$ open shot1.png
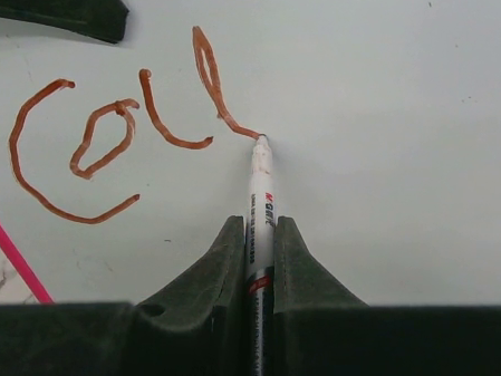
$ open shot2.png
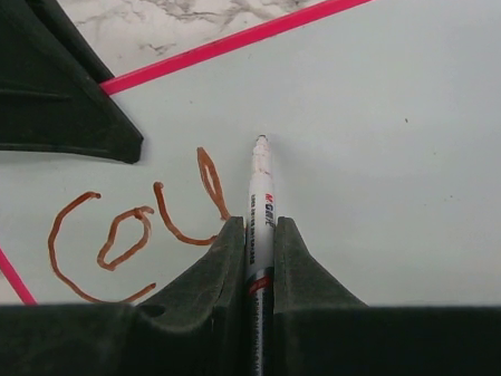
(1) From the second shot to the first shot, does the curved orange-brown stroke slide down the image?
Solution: no
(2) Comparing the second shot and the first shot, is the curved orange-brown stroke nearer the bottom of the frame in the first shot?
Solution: no
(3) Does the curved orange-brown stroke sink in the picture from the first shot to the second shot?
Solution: yes
